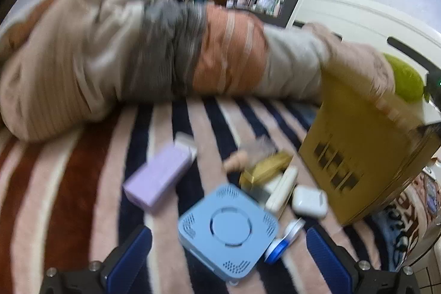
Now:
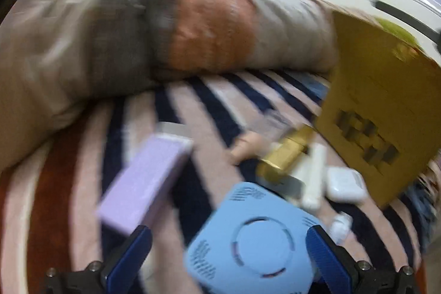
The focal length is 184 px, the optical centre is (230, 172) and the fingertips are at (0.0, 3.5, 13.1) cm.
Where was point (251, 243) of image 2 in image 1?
[222, 223]
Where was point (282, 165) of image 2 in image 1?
[256, 177]
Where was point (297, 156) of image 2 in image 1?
[273, 173]
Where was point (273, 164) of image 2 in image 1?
[251, 175]
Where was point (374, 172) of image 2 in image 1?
[337, 195]
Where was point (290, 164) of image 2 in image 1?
[264, 178]
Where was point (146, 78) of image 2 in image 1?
[169, 93]
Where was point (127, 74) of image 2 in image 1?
[154, 88]
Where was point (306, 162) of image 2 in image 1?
[278, 178]
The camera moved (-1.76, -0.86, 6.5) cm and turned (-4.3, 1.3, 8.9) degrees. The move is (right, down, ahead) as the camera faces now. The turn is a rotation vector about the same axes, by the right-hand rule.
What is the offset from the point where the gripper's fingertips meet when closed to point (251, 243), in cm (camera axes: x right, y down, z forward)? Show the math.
Same point in image 1: (222, 223)
Lens distortion: small
Corrected for the turn = (222, 223) rotated by (4.3, -1.3, -8.9) degrees = (225, 209)
Disparity in y = 209 - 243 = -34 px
Pixels from centre = 209 - 172 = 37 px
Depth = (focal length * move down - pixels from centre * move ahead) / disparity = (184 * (-0.86) - 37 * 6.5) / (-34) = (-158.24 - 240.5) / (-34) = -398.74 / (-34) = 11.7 cm
Right of the camera: about 1.4 cm
Down from the camera: about 4.8 cm
Offset = (right, down, depth) - fingertips = (1.4, 4.8, 11.7) - (0.0, 3.5, 13.1) = (1.4, 1.3, -1.4) cm
Between the fingers? yes
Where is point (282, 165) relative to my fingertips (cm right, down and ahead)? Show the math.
Same point in image 1: (256, 177)
Lens distortion: small
Corrected for the turn = (256, 177) rotated by (4.3, -1.3, -8.9) degrees = (251, 159)
Disparity in x = 251 - 282 = -31 px
Pixels from centre = 251 - 230 = 21 px
Depth = (focal length * move right - pixels from centre * move ahead) / disparity = (184 * (-1.76) - 21 * 6.5) / (-31) = (-323.84 - 136.5) / (-31) = -460.34 / (-31) = 14.8 cm
Right of the camera = (x - centre x) * depth / focal length = (282 - 230) * 14.8 / 184 = 4.2 cm
Down from the camera = (y - centre y) * depth / focal length = (165 - 172) * 14.8 / 184 = -0.6 cm
Offset = (right, down, depth) - fingertips = (4.2, -0.6, 14.8) - (0.0, 3.5, 13.1) = (4.2, -4.1, 1.7) cm
Between the fingers? no
